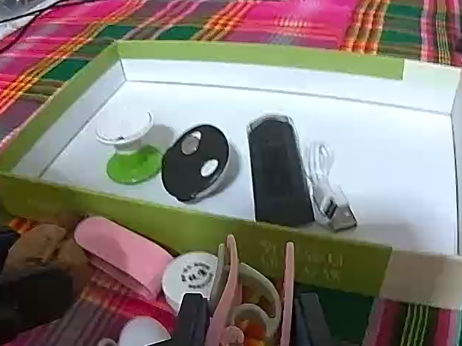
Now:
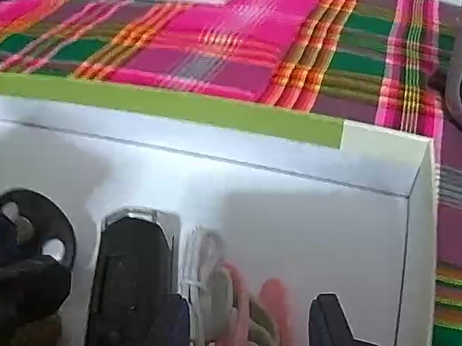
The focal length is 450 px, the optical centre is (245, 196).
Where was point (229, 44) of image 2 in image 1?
[301, 26]
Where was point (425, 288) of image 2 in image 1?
out of view
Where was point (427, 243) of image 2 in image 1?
out of view
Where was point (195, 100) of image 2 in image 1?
[301, 52]
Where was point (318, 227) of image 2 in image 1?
[393, 133]
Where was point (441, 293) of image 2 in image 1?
out of view
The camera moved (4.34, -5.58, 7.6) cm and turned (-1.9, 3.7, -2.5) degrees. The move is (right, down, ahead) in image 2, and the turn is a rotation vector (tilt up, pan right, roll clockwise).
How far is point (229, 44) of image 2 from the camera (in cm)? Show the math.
Match in image 1: (301, 26)
Lens distortion: too large to triangulate
Depth ~ 30.3 cm
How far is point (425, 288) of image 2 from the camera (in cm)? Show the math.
Match in image 1: out of view, so can't triangulate
Depth ~ 13.1 cm
